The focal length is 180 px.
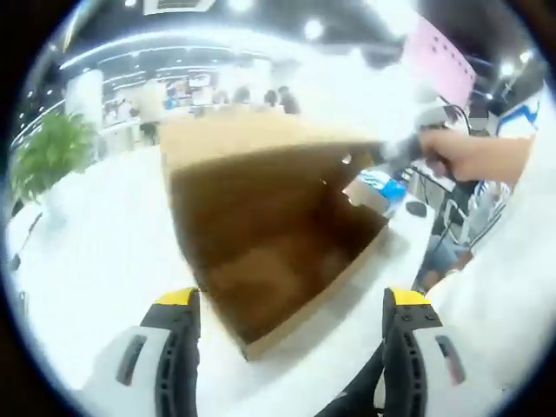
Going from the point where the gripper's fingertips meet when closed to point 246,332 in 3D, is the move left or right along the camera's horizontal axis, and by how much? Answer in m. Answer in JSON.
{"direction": "left", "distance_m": 0.050}

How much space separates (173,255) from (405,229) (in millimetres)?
554

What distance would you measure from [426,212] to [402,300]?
661 millimetres

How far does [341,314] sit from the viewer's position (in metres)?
0.232

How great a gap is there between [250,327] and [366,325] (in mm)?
166

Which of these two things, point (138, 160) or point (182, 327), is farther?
point (138, 160)

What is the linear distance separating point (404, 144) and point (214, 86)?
358.1cm

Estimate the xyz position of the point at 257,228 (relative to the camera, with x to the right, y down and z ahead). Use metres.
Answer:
(-0.048, 0.026, 0.289)

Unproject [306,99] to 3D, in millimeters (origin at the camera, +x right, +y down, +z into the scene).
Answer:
(359, -2205, 3126)

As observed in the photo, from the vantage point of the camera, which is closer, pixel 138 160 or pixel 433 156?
pixel 433 156

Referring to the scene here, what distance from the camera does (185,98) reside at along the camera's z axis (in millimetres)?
2420

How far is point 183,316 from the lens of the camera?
0.062 metres

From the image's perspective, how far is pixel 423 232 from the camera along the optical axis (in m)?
0.441

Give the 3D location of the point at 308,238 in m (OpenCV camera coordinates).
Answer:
(0.041, 0.052, 0.357)

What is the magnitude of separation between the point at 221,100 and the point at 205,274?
11.683ft

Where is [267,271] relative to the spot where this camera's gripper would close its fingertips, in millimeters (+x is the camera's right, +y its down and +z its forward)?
(-30, 44, 155)

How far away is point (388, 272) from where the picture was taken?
0.308 meters

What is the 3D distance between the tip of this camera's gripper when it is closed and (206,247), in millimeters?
155

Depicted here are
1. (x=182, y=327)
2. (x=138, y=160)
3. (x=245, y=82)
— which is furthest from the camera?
(x=245, y=82)

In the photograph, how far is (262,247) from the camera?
1.047 feet

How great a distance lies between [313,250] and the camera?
0.332 metres

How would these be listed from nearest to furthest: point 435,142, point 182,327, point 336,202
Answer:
point 182,327 → point 435,142 → point 336,202

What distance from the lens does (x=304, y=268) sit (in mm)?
295

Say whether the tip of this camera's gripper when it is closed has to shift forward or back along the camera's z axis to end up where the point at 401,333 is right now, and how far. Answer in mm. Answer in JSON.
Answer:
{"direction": "back", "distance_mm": 77}

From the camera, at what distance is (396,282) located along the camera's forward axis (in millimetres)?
287

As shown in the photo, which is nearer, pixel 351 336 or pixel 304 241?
pixel 351 336

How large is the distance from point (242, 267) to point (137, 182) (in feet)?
1.608
